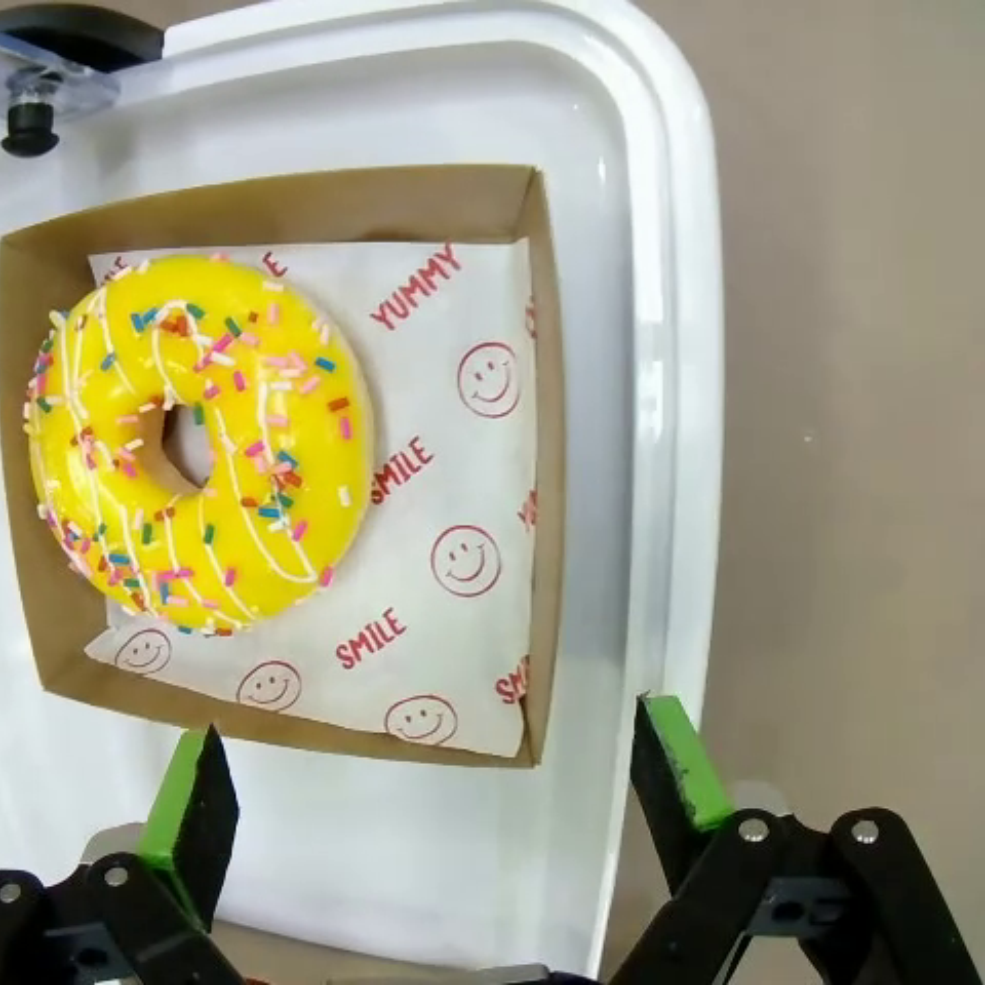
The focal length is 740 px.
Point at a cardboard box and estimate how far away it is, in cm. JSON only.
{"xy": [477, 204], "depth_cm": 15.3}
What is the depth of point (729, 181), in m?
0.157
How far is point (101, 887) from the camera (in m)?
0.089
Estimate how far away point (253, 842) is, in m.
0.226
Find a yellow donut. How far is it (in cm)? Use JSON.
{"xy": [212, 337], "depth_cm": 15.5}
